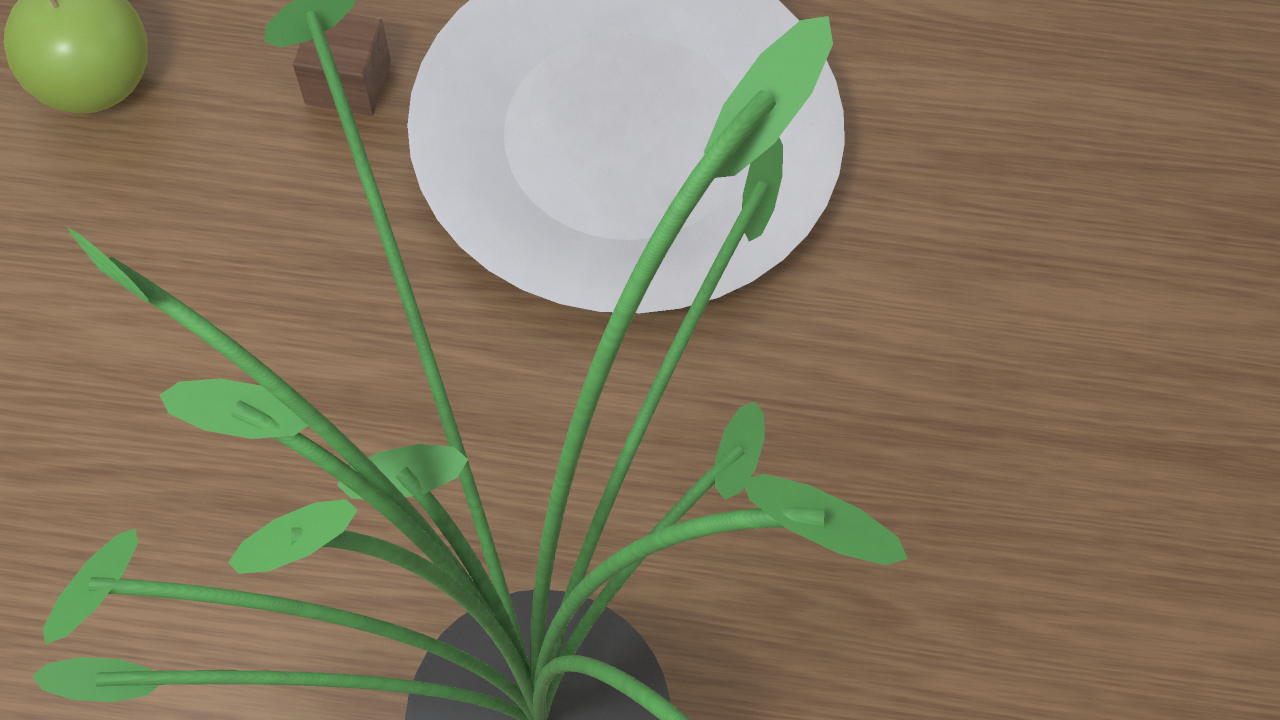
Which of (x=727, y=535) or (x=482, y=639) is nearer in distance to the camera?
(x=482, y=639)

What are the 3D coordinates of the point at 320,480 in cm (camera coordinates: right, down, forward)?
(-13.6, 5.1, 61.1)

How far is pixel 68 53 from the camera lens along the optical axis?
2.093 feet

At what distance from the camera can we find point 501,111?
686mm

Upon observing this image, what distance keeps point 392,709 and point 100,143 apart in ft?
1.003

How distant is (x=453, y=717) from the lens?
0.491 meters

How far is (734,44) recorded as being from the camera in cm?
70.1

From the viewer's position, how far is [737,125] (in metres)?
0.254

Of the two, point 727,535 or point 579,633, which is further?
point 727,535

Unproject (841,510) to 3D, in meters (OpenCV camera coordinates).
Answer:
(0.040, 0.030, 0.283)

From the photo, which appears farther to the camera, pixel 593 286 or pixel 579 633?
pixel 593 286

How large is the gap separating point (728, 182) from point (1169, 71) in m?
0.233

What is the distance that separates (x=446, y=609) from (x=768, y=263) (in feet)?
0.677

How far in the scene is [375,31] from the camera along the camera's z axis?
66.9 cm

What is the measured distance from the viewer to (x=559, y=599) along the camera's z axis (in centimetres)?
50.9

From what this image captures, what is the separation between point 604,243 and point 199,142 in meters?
0.199

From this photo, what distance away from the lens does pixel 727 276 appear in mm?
641
